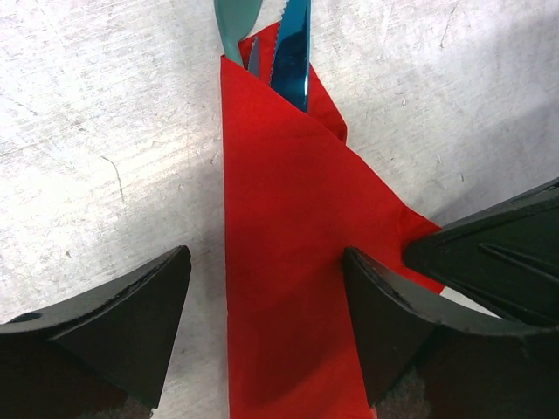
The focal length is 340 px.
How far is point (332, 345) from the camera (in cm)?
16.0
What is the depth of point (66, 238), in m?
0.14
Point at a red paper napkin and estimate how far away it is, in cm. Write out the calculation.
Position in the image: (306, 200)
Edge pixels: (225, 224), (424, 219)
Span in the image = √((424 - 225)² + (224 - 219)²) = 199 px
Physical span ≈ 9.6 cm
Depth = focal length · physical span / span in the image = 340 · 9.6 / 199 = 16.4 cm
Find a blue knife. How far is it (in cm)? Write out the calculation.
Position in the image: (290, 67)
Edge pixels: (274, 55), (308, 56)
Span in the image = √((308 - 274)² + (56 - 55)²) = 34 px
Physical span ≈ 1.6 cm
Depth = focal length · physical span / span in the image = 340 · 1.6 / 34 = 16.0 cm
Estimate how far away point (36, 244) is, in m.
0.14
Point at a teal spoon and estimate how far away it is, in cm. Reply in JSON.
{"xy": [236, 15], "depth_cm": 14.8}
